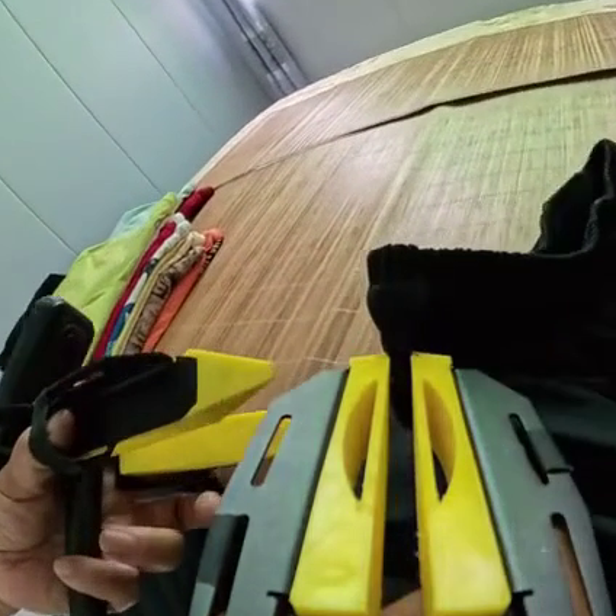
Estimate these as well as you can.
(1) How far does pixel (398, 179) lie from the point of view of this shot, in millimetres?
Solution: The depth of pixel (398, 179) is 648 millimetres.
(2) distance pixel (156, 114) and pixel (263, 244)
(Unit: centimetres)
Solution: The actual distance between pixel (156, 114) and pixel (263, 244) is close to 194.1 centimetres.
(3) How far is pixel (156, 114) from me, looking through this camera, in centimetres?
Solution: The estimated depth of pixel (156, 114) from the camera is 221.0 centimetres.
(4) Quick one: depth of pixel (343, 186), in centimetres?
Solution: From where the picture was taken, pixel (343, 186) is about 74.7 centimetres away.
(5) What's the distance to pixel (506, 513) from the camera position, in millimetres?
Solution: From the viewpoint of this photo, pixel (506, 513) is 61 millimetres away.
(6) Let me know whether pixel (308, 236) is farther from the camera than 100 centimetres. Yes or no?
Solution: No
